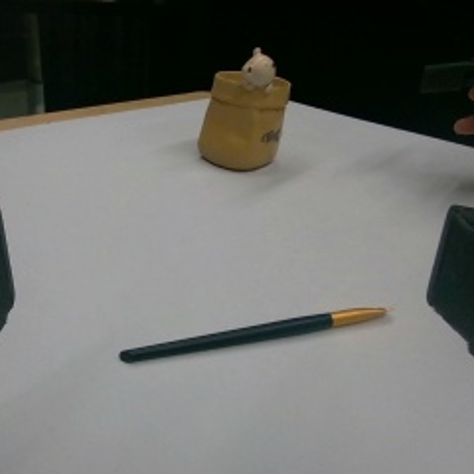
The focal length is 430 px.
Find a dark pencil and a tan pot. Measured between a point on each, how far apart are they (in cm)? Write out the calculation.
Dark pencil: at (295, 326), depth ≈ 21.7 cm
Tan pot: at (245, 113), depth ≈ 38.4 cm
Offset in the image plane ≈ 15.6 cm
Depth offset = 38.4 − 21.7 = 16.7 cm
Straight-line distance = √(offset in the image plane² + depth offset²) = √(15.6² + 16.7²) = 22.9 cm
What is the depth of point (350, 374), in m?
0.201
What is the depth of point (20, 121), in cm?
54.5
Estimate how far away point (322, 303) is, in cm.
24.7
